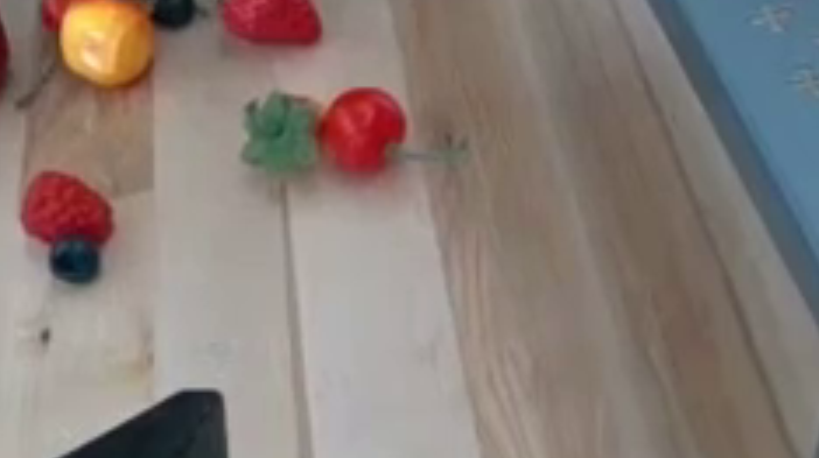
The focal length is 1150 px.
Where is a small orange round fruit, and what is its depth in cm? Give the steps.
Pixel: (103, 19)
Opposite edges: (61, 41), (152, 41)
Size in pixels = 152 - 61 = 91 px
True size ~ 3.0 cm
Depth = focal length * true size / size in pixels = 1150 * 3.0 / 91 = 37.9 cm
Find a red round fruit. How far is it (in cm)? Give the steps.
Pixel: (358, 124)
Opposite edges: (333, 165), (386, 95)
Size in pixels = sqrt((386 - 333)**2 + (165 - 95)**2) = 88 px
True size ~ 2.7 cm
Depth = focal length * true size / size in pixels = 1150 * 2.7 / 88 = 35.3 cm
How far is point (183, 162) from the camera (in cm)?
37.3
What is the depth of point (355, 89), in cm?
35.7
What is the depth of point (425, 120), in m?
0.37
